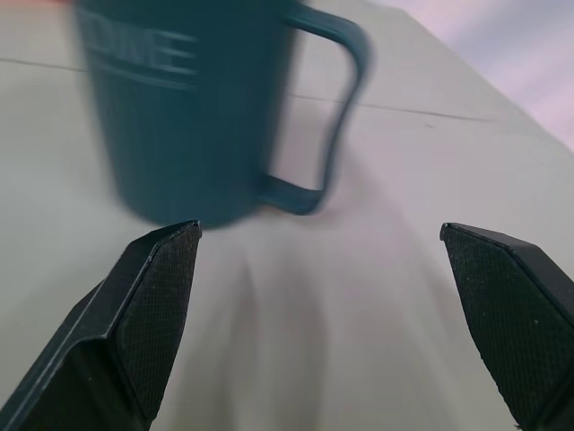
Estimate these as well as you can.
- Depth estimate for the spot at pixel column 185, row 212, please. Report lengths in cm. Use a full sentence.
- From the viewpoint of this photo, the spot at pixel column 185, row 212 is 13.4 centimetres away.
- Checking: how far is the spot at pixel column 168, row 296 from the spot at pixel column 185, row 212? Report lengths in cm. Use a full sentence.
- Between the spot at pixel column 168, row 296 and the spot at pixel column 185, row 212, the distance is 6.2 centimetres.
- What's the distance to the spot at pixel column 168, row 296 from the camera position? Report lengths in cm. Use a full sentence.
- The camera sees the spot at pixel column 168, row 296 at a depth of 7.6 centimetres.
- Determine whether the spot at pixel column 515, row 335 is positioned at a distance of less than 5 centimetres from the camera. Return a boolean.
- false
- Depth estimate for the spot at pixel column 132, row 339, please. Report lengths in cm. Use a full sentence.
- The distance between the lens and the spot at pixel column 132, row 339 is 6.1 centimetres.
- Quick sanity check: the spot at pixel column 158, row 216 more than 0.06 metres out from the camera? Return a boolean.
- true
